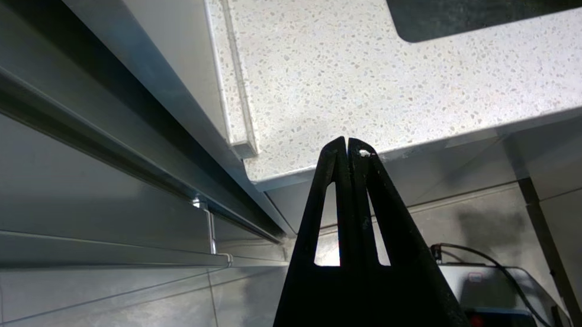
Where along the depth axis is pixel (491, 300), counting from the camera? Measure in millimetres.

877 mm.

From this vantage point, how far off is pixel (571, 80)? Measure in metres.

0.340 m.

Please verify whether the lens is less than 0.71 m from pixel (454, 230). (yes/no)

No.

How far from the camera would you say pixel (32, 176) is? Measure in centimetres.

14.4 cm.

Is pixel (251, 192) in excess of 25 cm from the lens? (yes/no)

Yes.

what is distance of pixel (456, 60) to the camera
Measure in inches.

14.0 in.

